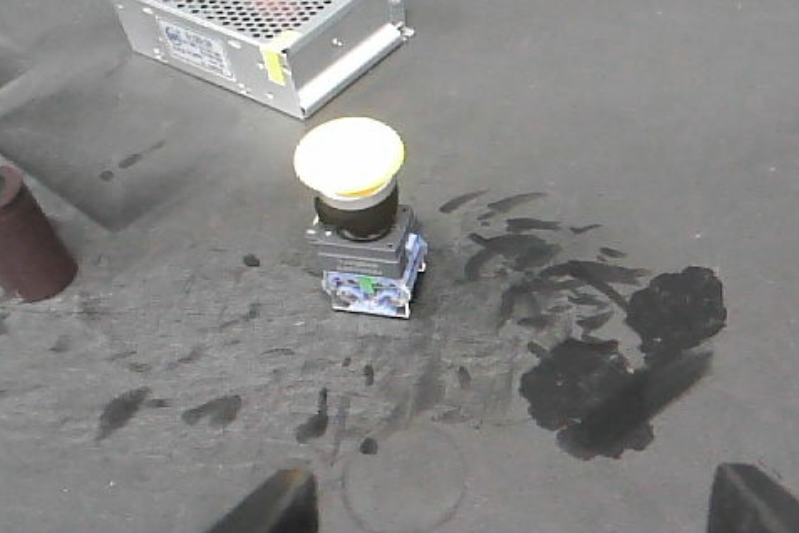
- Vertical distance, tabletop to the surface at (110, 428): 0 mm.
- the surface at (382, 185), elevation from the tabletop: 66 mm.
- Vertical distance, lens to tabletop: 260 mm.
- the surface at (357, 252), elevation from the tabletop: 35 mm.
